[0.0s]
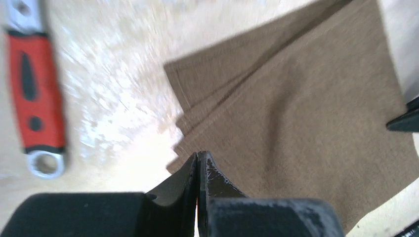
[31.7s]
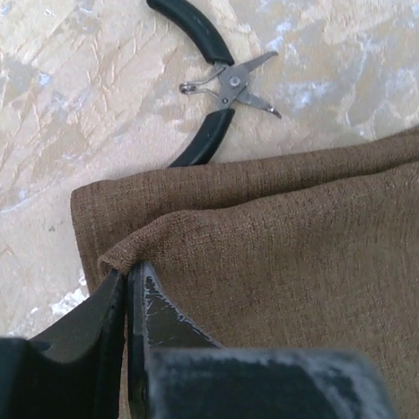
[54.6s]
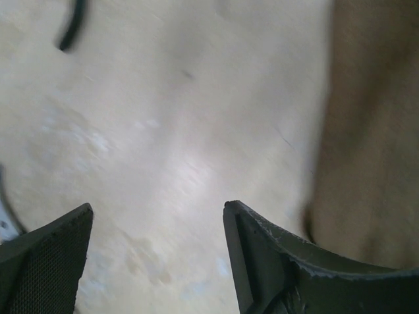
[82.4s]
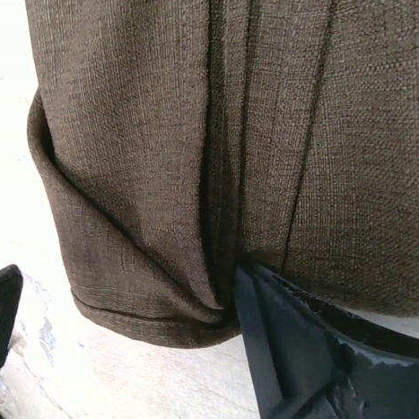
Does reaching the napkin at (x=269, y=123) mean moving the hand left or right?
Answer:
For the napkin at (x=269, y=123), it's right.
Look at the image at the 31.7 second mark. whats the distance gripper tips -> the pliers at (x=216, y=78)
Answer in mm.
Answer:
I estimate 116 millimetres.
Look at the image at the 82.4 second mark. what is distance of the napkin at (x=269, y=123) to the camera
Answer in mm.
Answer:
Depth: 114 millimetres.
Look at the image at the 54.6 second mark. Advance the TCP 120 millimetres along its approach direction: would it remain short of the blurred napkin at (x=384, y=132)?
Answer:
No.
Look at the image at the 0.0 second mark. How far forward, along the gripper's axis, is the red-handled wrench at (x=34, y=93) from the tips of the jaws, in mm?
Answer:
Roughly 57 millimetres ahead of the tips.
